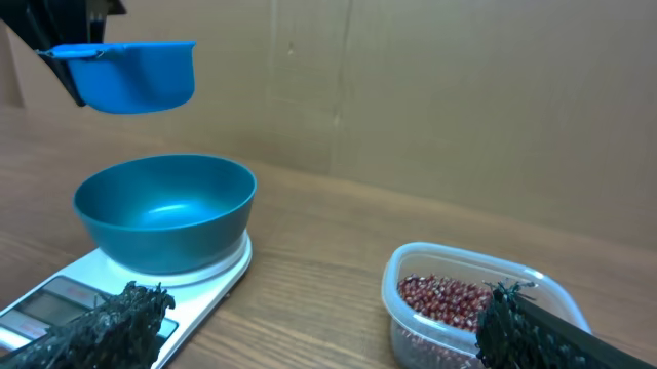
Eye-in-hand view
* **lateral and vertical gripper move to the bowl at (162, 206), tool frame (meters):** 0.195 left / 0.118 down
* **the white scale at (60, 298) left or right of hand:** left
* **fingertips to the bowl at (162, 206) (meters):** 0.356
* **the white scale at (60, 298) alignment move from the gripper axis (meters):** 0.237 left / 0.145 down
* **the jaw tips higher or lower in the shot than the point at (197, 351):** higher
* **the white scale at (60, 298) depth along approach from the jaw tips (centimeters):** 15.0
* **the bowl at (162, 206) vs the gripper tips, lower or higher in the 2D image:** higher
